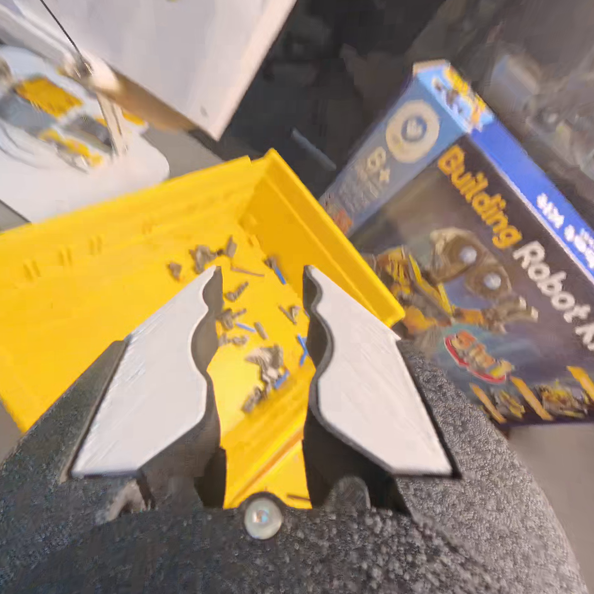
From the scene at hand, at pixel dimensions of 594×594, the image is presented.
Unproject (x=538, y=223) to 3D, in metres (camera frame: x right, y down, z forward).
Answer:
(0.174, -0.053, 0.263)

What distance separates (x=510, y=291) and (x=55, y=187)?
430 mm

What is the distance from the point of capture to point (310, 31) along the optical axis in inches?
85.25

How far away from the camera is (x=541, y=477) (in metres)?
0.386

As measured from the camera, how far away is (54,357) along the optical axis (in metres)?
0.255

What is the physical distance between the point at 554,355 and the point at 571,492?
221 mm

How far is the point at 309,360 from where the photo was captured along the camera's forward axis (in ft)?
1.175

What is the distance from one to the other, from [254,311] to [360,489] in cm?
31.2

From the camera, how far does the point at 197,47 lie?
0.634 feet

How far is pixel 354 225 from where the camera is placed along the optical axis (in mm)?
375

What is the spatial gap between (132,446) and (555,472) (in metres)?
0.493

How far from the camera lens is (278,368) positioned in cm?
34.3

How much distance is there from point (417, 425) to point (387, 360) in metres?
0.019

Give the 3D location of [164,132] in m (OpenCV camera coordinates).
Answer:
(-0.172, -0.210, 0.415)

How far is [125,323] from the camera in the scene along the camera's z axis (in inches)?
11.56

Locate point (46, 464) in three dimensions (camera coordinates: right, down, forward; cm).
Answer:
(-4.7, 3.1, 5.8)

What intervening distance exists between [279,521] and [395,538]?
0.017 meters

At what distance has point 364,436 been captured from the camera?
0.227 ft
